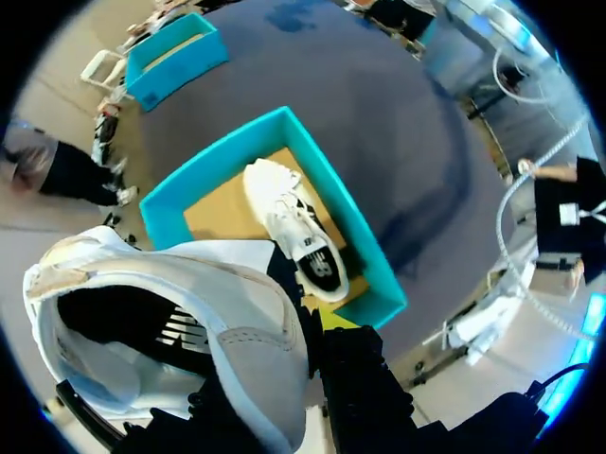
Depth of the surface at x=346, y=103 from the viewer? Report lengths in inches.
16.7 in

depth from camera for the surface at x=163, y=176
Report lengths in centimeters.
40.5 cm

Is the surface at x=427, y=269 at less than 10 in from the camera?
no

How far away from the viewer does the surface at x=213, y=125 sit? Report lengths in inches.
16.3 in

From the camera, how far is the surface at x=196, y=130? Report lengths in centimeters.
41.3 cm

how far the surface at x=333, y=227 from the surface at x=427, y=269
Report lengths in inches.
10.2 in

